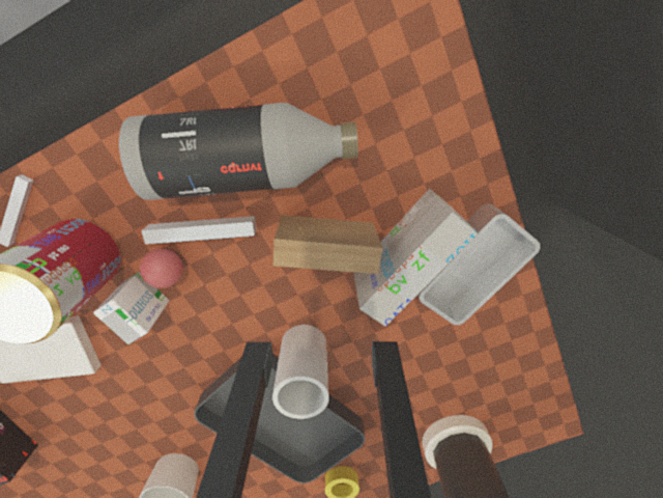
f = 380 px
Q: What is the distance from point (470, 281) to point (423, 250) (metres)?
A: 0.127
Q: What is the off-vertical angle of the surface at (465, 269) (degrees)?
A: 90
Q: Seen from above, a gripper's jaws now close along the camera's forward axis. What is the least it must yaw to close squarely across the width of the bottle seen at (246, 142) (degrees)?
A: 5
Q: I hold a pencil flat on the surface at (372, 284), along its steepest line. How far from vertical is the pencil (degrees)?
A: 0
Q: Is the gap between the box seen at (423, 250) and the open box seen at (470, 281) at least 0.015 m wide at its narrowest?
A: yes
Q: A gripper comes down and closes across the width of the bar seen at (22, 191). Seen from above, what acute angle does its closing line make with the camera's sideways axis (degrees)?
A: 35
